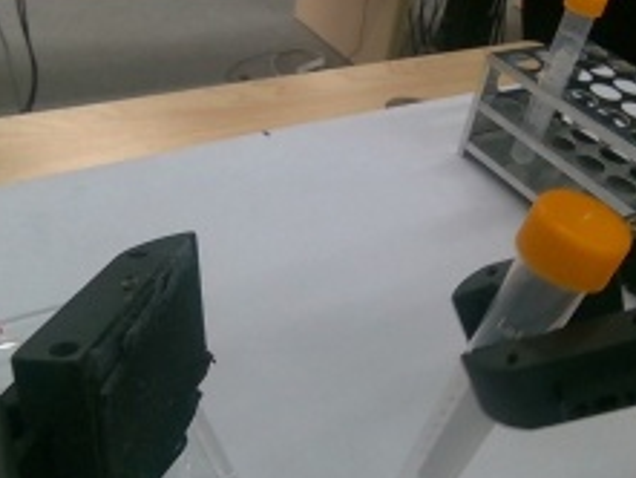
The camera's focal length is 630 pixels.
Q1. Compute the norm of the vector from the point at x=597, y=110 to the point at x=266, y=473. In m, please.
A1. About 0.263 m.

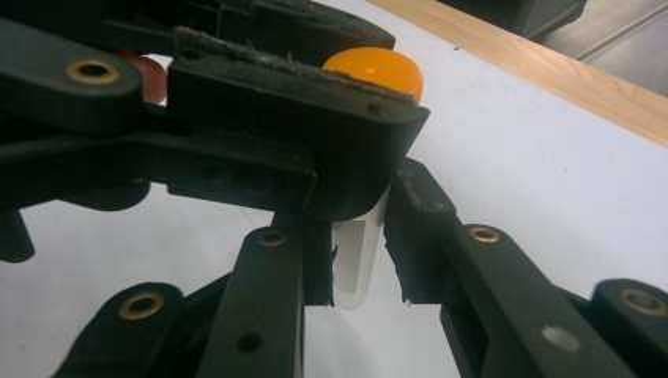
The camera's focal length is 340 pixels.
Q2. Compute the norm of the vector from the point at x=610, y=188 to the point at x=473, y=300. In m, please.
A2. About 0.223 m.

